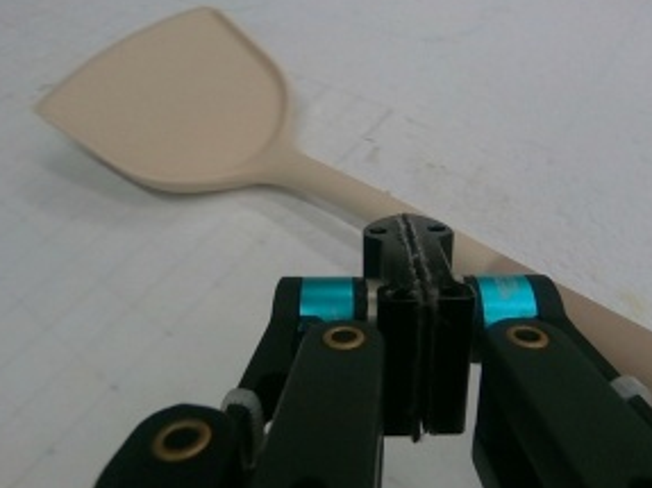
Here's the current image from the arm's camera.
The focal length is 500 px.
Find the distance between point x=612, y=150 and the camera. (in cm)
19.9

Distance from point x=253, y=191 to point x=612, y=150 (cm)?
15.2

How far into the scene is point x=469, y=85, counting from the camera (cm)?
23.9

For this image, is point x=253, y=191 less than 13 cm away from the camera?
No.

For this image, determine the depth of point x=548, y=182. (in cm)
19.4

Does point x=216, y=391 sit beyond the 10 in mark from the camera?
No.

